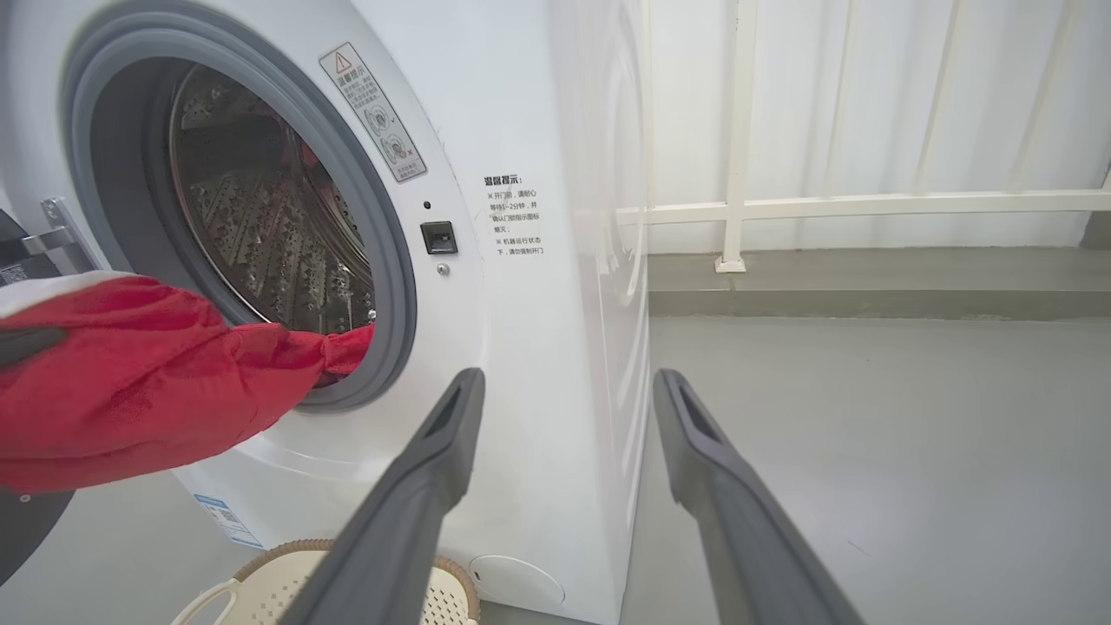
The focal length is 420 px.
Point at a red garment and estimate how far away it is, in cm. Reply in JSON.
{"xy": [160, 384], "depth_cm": 25.6}
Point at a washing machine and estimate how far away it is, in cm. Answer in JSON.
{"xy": [357, 163], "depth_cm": 27.6}
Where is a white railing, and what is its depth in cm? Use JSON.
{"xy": [1009, 200], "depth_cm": 92.1}
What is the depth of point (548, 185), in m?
0.234
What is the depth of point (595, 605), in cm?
45.8
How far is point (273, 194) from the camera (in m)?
0.650
